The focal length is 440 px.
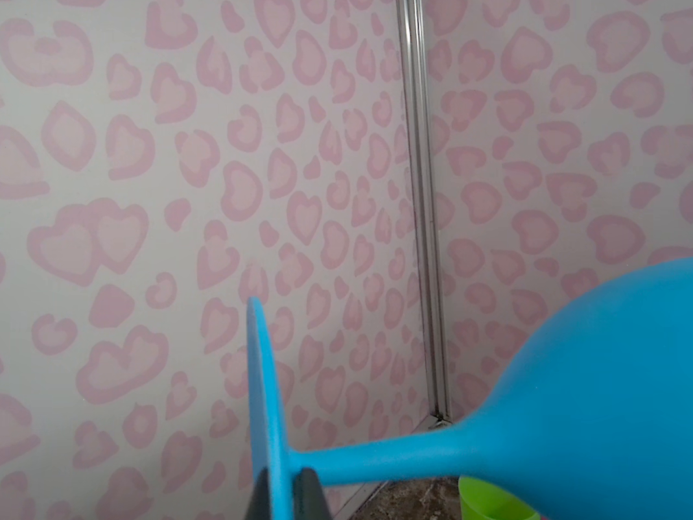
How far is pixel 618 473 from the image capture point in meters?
0.097

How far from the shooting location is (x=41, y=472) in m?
0.386

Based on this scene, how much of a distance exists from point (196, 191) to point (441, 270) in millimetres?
554

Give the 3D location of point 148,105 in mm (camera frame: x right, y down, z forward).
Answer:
(-220, -160, 449)

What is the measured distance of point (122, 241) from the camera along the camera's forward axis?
436 millimetres

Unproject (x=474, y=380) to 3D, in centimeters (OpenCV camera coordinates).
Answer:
(24.8, 22.6, 93.5)

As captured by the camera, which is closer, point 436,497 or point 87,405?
point 87,405

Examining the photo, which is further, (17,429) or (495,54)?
(495,54)

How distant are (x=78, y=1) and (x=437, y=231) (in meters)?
0.689

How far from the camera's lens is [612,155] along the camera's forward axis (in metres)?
0.697

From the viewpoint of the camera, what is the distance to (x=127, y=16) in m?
0.424

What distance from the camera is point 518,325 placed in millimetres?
848

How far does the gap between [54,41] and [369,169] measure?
49.7 cm

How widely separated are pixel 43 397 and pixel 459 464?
0.427m

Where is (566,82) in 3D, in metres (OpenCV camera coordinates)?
(0.325, -0.252, 0.702)

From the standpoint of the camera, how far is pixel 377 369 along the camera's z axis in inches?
31.91

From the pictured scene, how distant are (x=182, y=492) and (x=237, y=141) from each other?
0.409 metres

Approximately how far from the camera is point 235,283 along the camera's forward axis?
0.553 m

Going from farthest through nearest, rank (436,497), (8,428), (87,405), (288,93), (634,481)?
(436,497) > (288,93) > (87,405) > (8,428) > (634,481)

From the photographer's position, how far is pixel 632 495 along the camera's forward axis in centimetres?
9.6

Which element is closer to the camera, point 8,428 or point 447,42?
point 8,428

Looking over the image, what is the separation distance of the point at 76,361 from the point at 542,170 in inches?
28.25

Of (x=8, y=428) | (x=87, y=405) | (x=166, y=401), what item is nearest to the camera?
(x=8, y=428)
